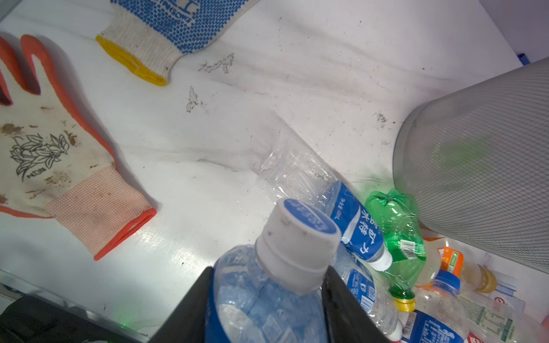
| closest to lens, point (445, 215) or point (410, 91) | point (445, 215) |
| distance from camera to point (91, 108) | 8 inches |
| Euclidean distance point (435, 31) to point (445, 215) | 12 inches |
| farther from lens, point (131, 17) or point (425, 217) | point (425, 217) |
